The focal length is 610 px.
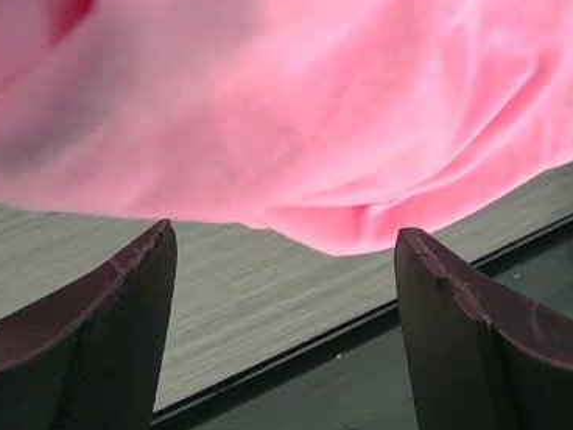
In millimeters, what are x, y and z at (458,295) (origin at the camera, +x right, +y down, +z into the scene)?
(28, 13, 100)

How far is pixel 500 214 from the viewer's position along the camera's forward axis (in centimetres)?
33.2

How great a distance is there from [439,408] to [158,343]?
0.06 metres

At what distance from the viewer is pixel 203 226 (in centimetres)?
24.8

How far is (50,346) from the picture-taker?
0.262 feet

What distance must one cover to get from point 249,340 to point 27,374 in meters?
0.23

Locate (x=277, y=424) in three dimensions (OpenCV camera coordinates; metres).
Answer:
(-0.004, 0.108, 0.328)

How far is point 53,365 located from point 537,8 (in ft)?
0.79

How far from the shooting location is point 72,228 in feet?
0.73

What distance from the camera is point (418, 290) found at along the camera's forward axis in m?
0.12

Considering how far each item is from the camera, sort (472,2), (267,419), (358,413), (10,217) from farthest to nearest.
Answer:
1. (358,413)
2. (267,419)
3. (472,2)
4. (10,217)

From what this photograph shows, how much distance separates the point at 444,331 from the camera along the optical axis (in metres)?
0.10

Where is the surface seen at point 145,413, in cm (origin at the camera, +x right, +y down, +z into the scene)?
(-2.7, 3.8, 12.0)

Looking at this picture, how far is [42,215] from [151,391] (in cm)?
11.2

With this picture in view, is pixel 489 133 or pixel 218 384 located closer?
pixel 489 133

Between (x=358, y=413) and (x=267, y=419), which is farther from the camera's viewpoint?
(x=358, y=413)

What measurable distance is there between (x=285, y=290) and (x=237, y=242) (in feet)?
0.13

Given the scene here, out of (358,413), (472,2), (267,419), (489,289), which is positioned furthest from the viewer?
(358,413)

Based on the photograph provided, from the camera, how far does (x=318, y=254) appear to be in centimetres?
28.5

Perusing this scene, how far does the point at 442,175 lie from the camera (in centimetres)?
27.0

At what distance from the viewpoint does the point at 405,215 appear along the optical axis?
0.900 feet

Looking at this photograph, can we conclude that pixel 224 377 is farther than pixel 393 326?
No

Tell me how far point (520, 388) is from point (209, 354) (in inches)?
8.85
